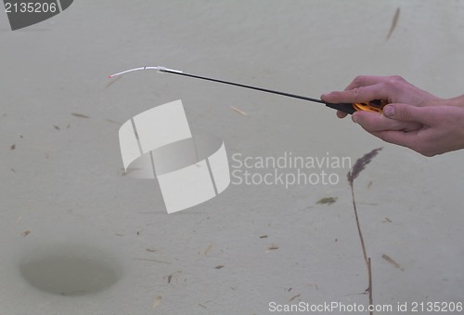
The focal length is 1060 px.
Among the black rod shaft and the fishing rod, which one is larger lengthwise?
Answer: The fishing rod
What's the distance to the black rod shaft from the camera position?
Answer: About 1.5 m
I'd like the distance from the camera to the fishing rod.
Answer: About 1.5 m
